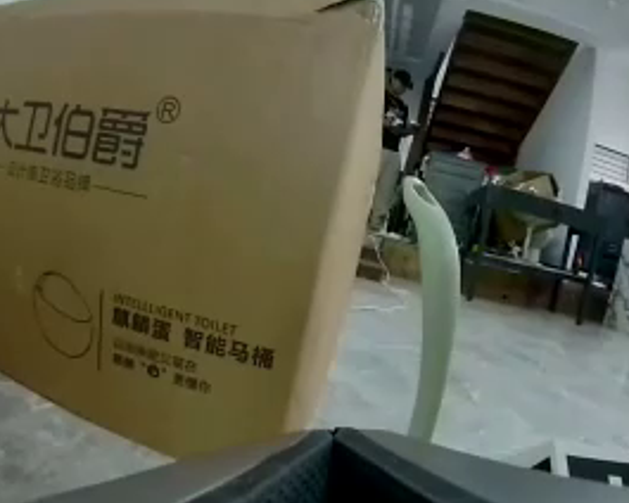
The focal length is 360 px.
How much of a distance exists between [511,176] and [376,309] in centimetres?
205.5

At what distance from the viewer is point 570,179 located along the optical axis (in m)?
2.898

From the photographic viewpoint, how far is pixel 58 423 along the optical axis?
0.447 m

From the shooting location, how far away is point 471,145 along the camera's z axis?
424.5 cm

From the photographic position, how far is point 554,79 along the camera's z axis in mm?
3227

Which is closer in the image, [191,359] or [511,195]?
[191,359]

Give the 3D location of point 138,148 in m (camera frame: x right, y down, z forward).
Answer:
(-0.221, -0.130, 0.420)

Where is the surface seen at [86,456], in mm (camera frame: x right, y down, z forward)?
(-313, 278, 406)

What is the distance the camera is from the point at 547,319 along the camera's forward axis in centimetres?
228.4

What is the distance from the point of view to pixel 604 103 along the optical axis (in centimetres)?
289.3

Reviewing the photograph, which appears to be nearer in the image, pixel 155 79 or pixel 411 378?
pixel 155 79

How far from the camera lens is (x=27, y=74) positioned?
443 mm

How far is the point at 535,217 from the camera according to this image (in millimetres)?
2340

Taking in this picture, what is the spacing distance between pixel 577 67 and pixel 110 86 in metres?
4.196

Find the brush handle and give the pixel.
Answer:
(428, 314)

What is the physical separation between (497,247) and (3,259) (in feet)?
9.968

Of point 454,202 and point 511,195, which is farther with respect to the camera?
point 454,202

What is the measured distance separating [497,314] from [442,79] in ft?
9.529
